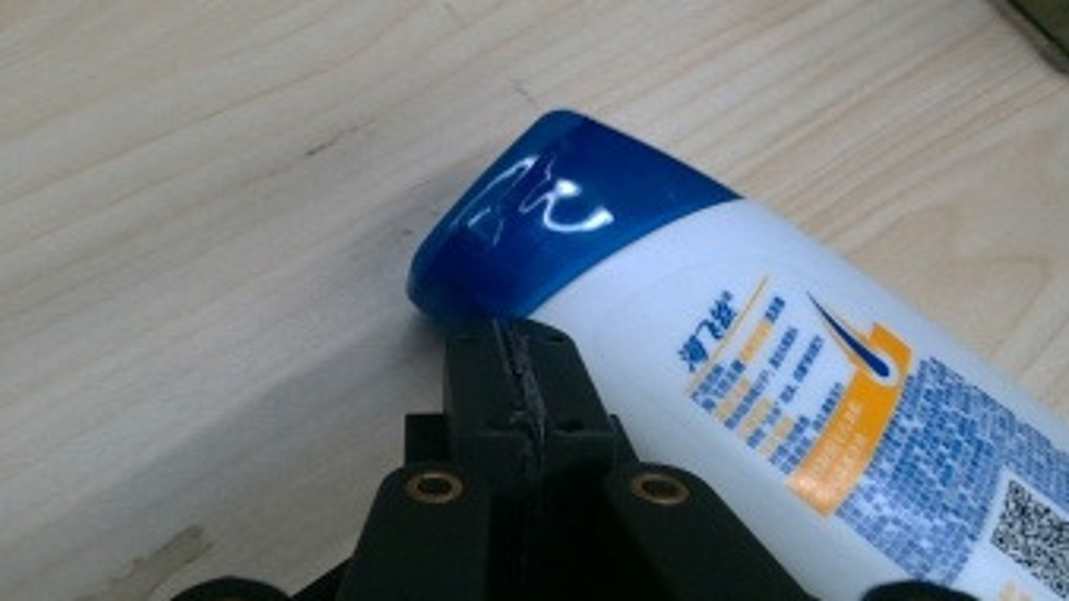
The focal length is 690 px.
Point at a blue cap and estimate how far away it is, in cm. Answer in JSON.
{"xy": [580, 191], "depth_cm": 11.8}
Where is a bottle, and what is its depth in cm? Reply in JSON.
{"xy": [896, 469], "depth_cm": 10.5}
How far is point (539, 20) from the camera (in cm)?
16.0
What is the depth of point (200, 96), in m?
0.146
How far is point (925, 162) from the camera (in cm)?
15.9
